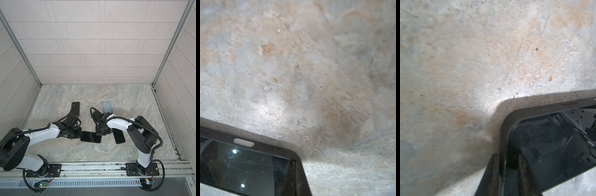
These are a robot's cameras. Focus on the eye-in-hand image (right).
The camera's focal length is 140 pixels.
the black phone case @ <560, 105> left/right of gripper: right
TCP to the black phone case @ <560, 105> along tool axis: 2.5 cm
